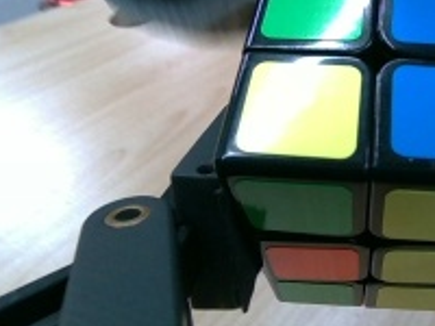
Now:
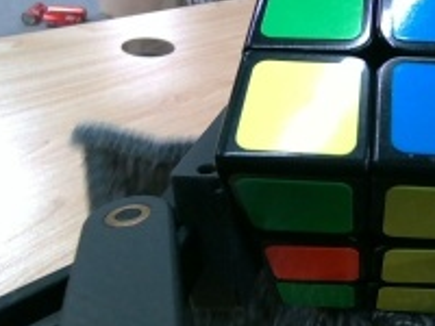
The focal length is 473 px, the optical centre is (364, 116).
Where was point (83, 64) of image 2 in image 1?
[72, 44]
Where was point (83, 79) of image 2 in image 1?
[73, 60]
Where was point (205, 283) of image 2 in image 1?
on the gripper
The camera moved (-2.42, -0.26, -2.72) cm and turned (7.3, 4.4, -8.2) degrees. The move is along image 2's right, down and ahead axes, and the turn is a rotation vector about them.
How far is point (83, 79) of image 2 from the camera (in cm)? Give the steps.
Same point in image 1: (73, 60)
Lens distortion: small
With the camera's turn undone = (73, 60) rotated by (-7.3, -4.4, 8.2) degrees = (32, 74)
Parallax in x = 32 - 83 = -51 px
Pixels from centre = 32 - 364 = -332 px
Depth = (focal length × move right - pixels from centre × move ahead) / parallax = (473 × (-2.42) - (-332) × (-2.72)) / (-51) = (-1144.66 - 903.04) / (-51) = -2047.7 / (-51) = 40.2 cm
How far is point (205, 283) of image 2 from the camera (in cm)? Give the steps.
Same point in image 1: it moves with the camera, so can't triangulate
Depth ≈ 8.2 cm
